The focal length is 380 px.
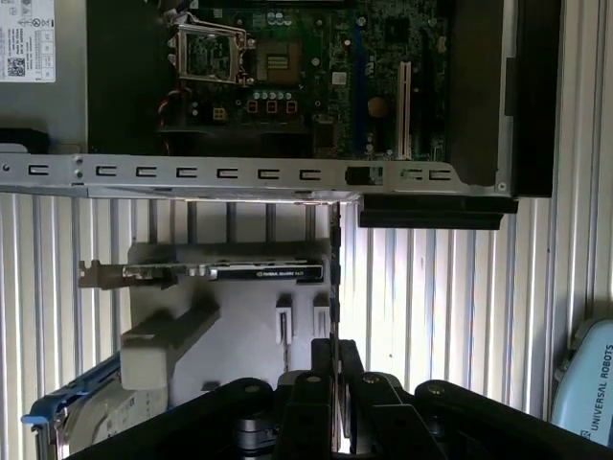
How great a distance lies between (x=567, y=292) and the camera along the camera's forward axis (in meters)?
0.375

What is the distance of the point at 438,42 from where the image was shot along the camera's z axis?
1.143ft

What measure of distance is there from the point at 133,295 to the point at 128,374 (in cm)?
14.9

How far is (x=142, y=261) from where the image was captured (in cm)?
37.2

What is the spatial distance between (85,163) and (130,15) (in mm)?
131

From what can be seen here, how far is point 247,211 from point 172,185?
16.8cm

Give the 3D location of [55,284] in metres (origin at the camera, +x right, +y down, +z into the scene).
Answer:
(-0.253, 0.050, 0.376)

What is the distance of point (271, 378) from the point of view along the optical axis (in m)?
0.374

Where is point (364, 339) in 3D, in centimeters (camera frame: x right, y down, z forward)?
(5.7, 10.5, 37.7)

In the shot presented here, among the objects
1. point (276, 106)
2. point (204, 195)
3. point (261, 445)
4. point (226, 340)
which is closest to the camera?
point (261, 445)

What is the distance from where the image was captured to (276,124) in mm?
356

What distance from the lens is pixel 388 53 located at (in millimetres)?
350

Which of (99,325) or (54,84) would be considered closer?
(54,84)

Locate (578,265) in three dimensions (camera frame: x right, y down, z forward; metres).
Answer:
(0.270, 0.032, 0.373)

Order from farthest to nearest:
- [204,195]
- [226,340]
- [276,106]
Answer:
[226,340], [276,106], [204,195]

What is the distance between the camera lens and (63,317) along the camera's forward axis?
37.8 cm

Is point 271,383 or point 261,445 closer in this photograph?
point 261,445

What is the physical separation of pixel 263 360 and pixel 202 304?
0.270 feet

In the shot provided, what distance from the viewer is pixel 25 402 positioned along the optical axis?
38.6 cm

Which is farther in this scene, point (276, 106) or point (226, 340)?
point (226, 340)

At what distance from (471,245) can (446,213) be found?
0.166 m

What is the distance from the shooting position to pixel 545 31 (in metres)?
0.197

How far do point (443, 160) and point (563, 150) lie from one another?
0.401 ft
